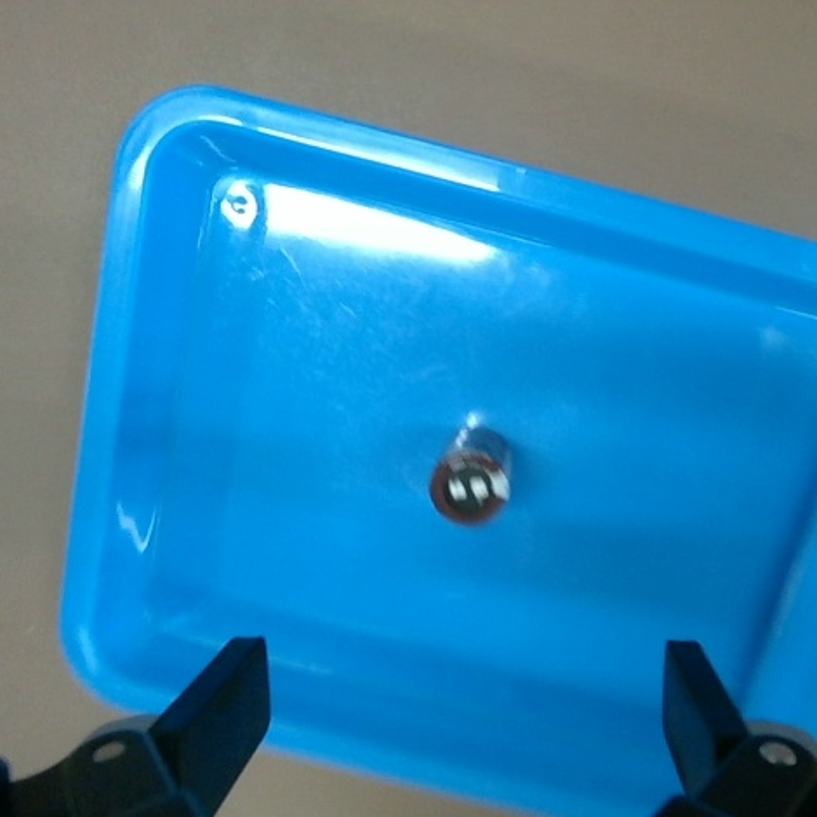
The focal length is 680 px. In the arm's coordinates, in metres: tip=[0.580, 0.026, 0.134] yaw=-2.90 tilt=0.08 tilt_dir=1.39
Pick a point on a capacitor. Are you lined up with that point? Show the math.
Capacitor: pixel (470, 478)
Where the gripper would land: (495, 512)
Offset right in the picture ≈ -0.007 m
Offset up in the picture ≈ 0.026 m
Picture right, in the arm's axes = (cos(yaw), sin(yaw)) = (cos(-2.90), sin(-2.90)) = (-0.971, -0.239)
Picture up, in the arm's axes = (-sin(yaw), cos(yaw)) = (0.239, -0.971)
Move = offset right × picture right + offset up × picture up = -0.007 × (-0.971, -0.239) + 0.026 × (0.239, -0.971) = (0.013, -0.024) m
New position = tip + move = (0.580, 0.026) + (0.013, -0.024) = (0.593, 0.002) m
Length of the move = √(0.013² + (-0.024)²) = 0.027 m
Lined up (within 0.02 m)? 0.027 ≥ 0.02, so no
